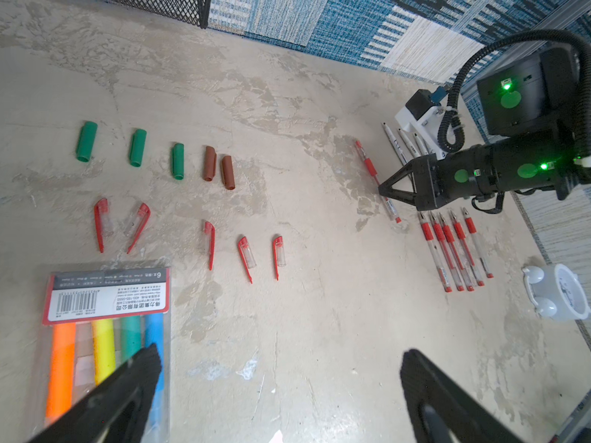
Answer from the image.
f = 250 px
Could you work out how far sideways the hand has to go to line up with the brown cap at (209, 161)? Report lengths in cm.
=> Approximately 9.0 centimeters to the left.
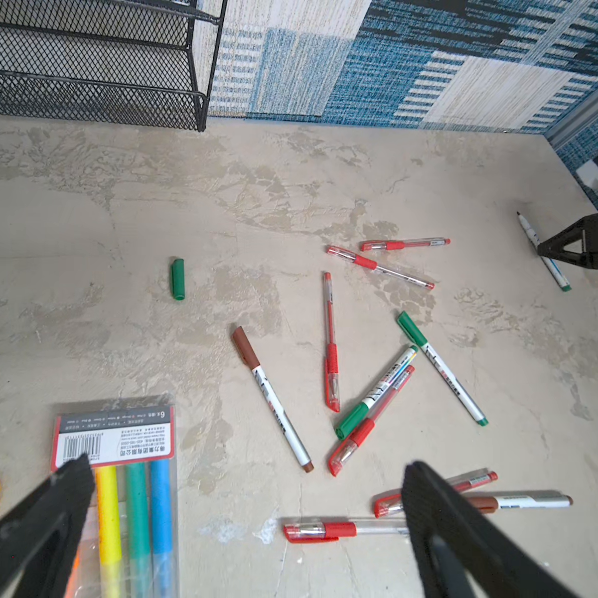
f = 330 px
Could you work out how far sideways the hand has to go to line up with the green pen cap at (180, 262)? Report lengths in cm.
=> Approximately 7.3 centimeters to the left.
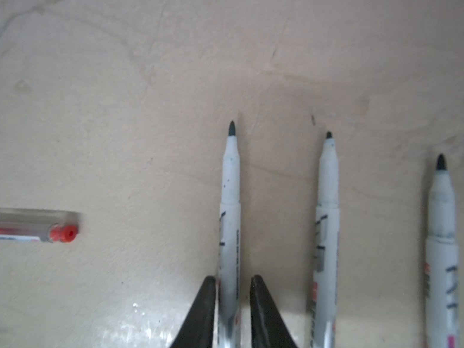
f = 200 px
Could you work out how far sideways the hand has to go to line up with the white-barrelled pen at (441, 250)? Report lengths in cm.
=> Approximately 9.2 centimeters to the right.
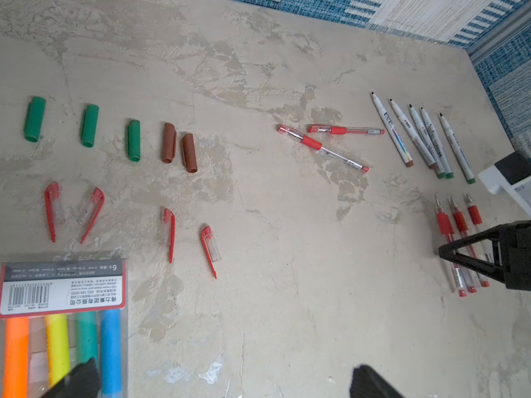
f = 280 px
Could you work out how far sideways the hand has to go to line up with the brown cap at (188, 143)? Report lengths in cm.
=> Approximately 4.2 centimeters to the left.
